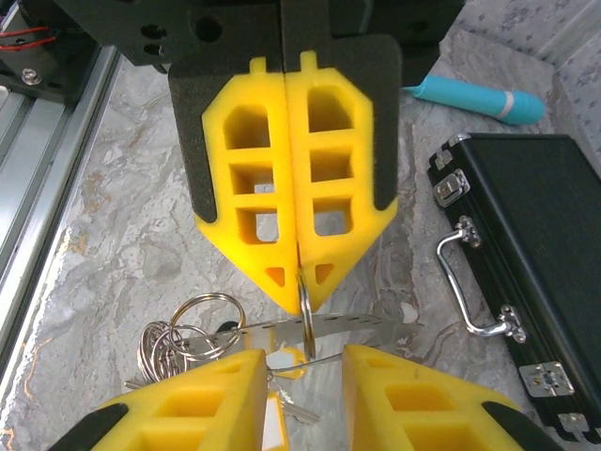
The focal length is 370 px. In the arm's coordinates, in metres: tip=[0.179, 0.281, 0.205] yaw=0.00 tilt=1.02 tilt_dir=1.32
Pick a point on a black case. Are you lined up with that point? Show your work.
Black case: pixel (527, 190)
Spot straight below the gripper: (202, 412)
Error right in the picture ≈ 0.292 m
Error up in the picture ≈ 0.202 m
Picture right, in the arm's axes = (cos(yaw), sin(yaw)) = (cos(0.00), sin(0.00)) = (1.000, 0.000)
Picture up, in the arm's axes = (-sin(yaw), cos(yaw)) = (0.000, 1.000)
Move = error right · picture right + error up · picture up = 0.292 · (1.000, 0.000) + 0.202 · (0.000, 1.000) = (0.292, 0.202) m
Goal = tip + move = (0.179, 0.281) + (0.292, 0.202) = (0.471, 0.483) m
Length of the move = √(0.292² + 0.202²) = 0.355 m
Lined up (within 0.02 m)? 0.355 ≥ 0.02, so no
